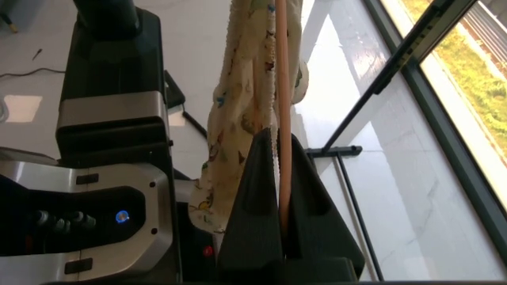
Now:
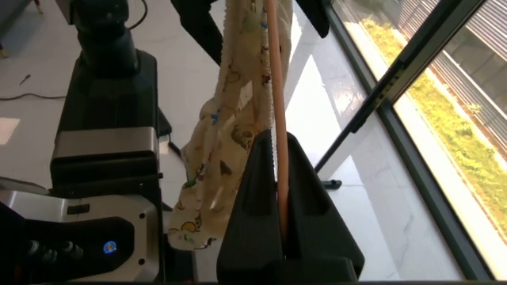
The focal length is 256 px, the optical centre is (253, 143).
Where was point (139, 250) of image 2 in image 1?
[151, 220]
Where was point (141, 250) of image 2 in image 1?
[153, 220]
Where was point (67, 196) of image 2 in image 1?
[75, 166]
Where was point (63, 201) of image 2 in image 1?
[71, 171]
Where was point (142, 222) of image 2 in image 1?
[152, 191]
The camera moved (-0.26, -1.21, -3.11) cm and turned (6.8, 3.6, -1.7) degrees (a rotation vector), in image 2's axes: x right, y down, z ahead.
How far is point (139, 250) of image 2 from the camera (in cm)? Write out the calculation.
Match in image 1: (151, 220)
Lens distortion: small
Without the rotation = (151, 220) rotated by (-6.8, -3.6, 1.7) degrees = (124, 254)
Shift in x = 124 − 139 = -15 px
Pixels from centre = 124 − 253 = -129 px
Depth = (focal length × move right − pixels from centre × move ahead) / shift = (256 × (-0.26) − (-129) × (-3.11)) / (-15) = (-66.56 − 401.19) / (-15) = -467.75 / (-15) = 31.2 cm
